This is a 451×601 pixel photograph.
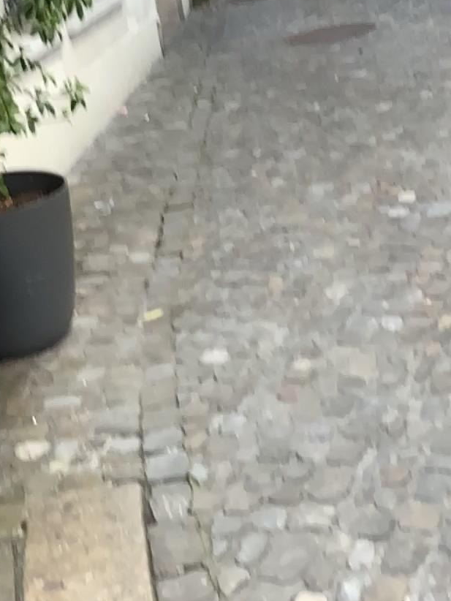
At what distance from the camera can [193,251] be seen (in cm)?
472

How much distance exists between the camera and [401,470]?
2996 mm

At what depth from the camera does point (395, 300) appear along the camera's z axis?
394 centimetres

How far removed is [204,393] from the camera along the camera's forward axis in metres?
3.56

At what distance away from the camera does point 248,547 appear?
280 centimetres

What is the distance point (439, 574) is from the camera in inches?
103

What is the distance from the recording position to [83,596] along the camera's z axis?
271cm

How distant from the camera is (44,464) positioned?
3289 millimetres
